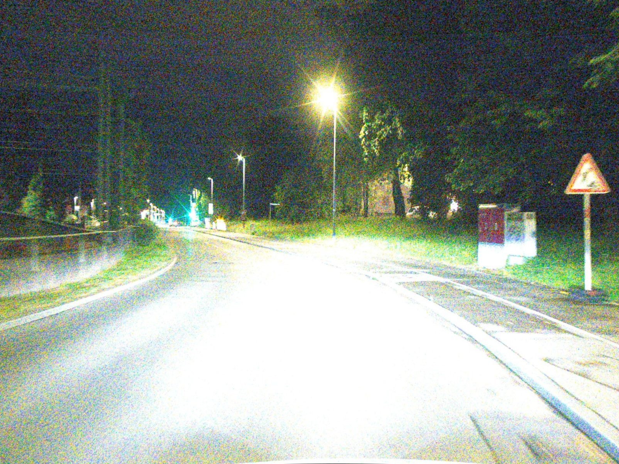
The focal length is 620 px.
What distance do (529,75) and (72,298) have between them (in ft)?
42.0

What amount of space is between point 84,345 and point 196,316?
247 cm

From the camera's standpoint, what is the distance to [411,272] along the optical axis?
17.5 metres

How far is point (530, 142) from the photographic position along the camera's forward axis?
18.1 meters

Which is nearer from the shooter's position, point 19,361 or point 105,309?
point 19,361

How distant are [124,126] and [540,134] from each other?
49.1 feet

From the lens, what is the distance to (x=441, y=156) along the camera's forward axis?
2926 cm

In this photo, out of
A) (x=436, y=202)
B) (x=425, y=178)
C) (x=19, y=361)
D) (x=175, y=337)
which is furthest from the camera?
(x=436, y=202)

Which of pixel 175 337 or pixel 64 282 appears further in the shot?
pixel 64 282

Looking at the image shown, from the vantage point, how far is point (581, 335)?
7.88 metres

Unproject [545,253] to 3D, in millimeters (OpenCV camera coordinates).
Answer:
(6513, 551, 17032)

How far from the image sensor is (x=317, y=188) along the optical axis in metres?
64.5

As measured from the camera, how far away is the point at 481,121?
1852 centimetres

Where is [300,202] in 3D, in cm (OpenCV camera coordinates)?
(-97, -308, 6699)

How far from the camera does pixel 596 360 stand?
6.41 meters

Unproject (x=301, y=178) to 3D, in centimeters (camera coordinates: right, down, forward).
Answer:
(-88, -546, 6701)

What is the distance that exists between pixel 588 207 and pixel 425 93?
9.17 meters

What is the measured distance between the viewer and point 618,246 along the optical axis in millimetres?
15866

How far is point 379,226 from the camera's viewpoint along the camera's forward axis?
1420 inches

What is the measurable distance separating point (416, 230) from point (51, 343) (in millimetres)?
23683

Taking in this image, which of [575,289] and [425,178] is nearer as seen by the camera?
[575,289]

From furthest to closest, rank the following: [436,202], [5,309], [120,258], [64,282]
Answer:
1. [436,202]
2. [120,258]
3. [64,282]
4. [5,309]

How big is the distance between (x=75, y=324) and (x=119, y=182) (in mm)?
15704
